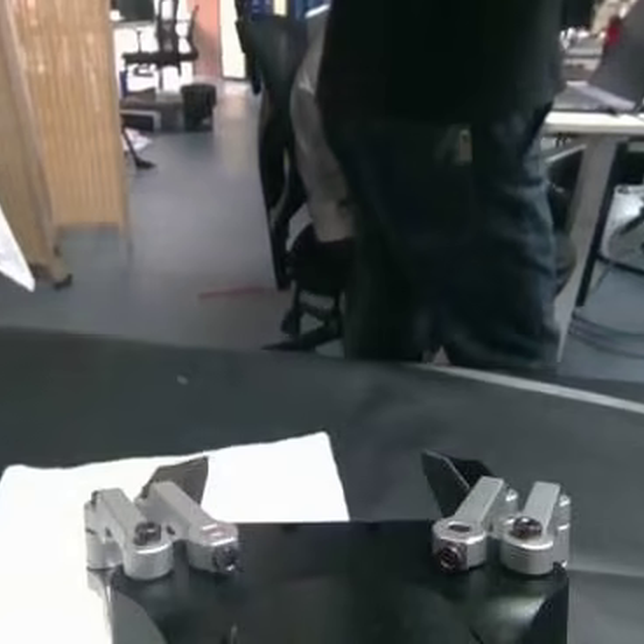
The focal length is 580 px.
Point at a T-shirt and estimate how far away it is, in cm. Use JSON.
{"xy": [448, 62], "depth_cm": 70.1}
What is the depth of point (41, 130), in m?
2.191
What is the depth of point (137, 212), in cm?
299.1
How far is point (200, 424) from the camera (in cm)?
32.5
